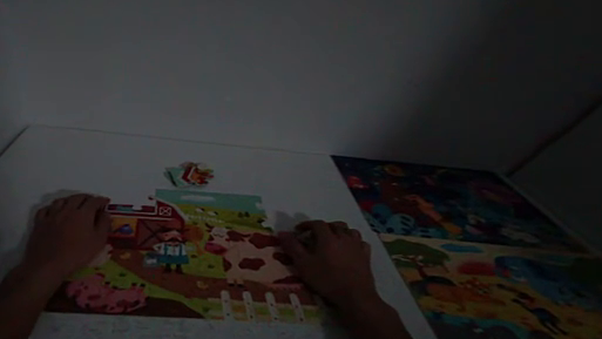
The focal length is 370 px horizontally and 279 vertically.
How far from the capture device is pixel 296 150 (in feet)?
2.42

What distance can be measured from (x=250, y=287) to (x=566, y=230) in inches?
21.69

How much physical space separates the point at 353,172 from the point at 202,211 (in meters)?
0.32

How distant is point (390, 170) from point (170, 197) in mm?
433

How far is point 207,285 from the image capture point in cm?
39.8

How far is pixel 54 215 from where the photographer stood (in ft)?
1.15

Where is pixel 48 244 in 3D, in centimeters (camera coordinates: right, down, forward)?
(-25.7, 10.8, 32.5)

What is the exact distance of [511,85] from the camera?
0.77 metres

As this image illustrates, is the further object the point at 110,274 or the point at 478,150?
the point at 478,150

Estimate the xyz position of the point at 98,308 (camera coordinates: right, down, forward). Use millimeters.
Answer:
(-196, 186, 327)

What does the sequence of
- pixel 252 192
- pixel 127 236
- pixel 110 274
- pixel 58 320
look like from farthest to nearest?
pixel 252 192
pixel 127 236
pixel 110 274
pixel 58 320

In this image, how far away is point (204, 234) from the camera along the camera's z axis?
0.46 meters

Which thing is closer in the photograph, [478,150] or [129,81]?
[129,81]

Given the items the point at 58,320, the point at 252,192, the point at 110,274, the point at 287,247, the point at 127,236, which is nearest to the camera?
the point at 58,320

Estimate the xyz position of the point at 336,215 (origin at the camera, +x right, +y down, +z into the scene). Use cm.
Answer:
(4.4, 9.0, 59.0)

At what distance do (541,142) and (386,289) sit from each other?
50.4 centimetres

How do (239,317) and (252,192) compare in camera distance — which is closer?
(239,317)

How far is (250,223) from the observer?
50.8 centimetres

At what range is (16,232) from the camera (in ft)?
1.16

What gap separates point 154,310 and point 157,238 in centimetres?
11.1

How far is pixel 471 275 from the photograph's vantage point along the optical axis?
571 millimetres

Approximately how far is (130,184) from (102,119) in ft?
0.73

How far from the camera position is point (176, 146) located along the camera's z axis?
2.045ft
